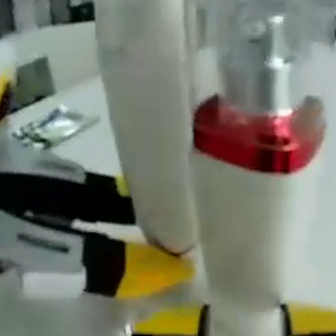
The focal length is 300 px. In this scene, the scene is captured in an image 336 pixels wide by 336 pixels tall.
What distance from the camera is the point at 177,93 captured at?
113mm

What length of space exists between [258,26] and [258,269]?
86 mm

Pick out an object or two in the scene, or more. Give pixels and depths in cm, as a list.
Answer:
- pump bottle (251, 261): 10.4 cm

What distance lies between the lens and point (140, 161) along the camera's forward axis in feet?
0.46

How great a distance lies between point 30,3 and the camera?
3798mm

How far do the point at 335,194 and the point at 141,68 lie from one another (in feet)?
0.71

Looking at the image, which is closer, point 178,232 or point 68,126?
point 178,232

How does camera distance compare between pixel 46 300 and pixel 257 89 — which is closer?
pixel 257 89

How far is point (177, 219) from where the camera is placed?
0.15m

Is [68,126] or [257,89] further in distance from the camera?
[68,126]

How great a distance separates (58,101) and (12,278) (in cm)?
40.5

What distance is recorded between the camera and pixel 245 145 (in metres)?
0.08

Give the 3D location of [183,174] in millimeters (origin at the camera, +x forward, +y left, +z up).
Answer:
(137, -7, -3)

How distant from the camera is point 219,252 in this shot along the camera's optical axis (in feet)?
0.36

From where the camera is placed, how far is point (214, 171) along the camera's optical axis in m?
0.09

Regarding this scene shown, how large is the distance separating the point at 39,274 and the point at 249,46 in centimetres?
12.8

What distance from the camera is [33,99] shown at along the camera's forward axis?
1855 millimetres

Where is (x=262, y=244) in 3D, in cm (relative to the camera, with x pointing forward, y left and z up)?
(9.5, -3.1, -2.6)
